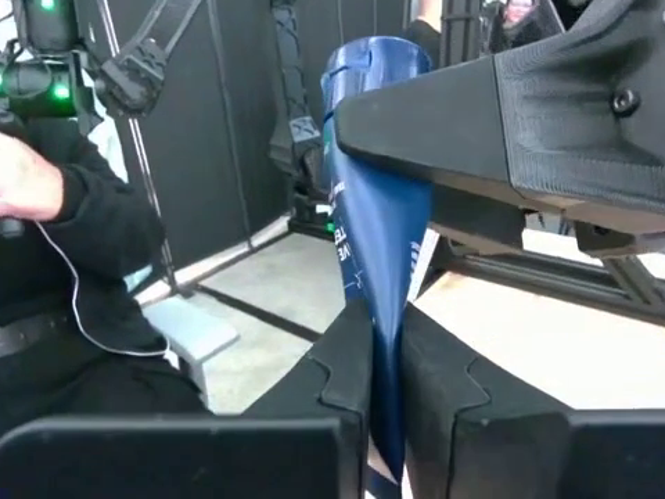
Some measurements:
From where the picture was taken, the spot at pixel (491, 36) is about 45.6 centimetres away.
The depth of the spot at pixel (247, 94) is 251.0 centimetres.
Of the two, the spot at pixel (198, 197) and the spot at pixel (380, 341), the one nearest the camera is the spot at pixel (380, 341).
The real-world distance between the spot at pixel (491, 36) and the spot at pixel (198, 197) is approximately 215.6 centimetres.
